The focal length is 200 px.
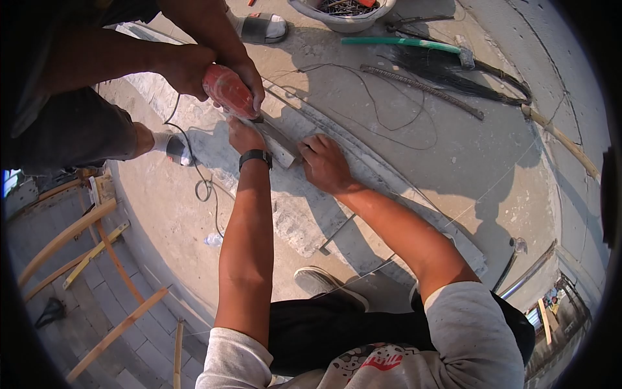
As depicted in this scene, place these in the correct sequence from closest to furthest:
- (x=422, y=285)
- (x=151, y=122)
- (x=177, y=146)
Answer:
(x=422, y=285)
(x=177, y=146)
(x=151, y=122)

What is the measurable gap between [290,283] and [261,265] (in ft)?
1.414

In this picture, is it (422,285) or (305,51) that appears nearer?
(422,285)

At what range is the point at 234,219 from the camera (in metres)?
0.319

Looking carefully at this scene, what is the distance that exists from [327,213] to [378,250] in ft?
0.568

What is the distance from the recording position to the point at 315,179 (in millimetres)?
423

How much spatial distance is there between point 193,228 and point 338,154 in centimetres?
69.1

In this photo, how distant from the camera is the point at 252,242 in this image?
0.305 metres

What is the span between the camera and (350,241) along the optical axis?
517 mm

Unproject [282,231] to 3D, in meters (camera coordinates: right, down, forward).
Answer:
(-0.077, 0.094, 0.547)

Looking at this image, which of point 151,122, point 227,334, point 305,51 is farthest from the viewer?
point 151,122

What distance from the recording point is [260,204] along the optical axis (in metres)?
0.345

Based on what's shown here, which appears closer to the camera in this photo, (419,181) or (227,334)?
(227,334)

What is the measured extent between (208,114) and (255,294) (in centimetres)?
51.8

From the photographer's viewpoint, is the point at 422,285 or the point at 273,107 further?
the point at 273,107

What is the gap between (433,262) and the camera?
232 millimetres

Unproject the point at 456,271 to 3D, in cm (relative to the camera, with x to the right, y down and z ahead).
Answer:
(19.3, 9.8, 19.9)

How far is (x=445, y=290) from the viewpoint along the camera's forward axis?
190mm

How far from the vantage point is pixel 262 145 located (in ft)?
1.272

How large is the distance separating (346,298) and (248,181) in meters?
0.442

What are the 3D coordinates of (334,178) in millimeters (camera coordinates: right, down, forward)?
(50, -39, 411)

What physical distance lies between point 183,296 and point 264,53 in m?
1.370

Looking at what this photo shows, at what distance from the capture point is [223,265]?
0.280 metres
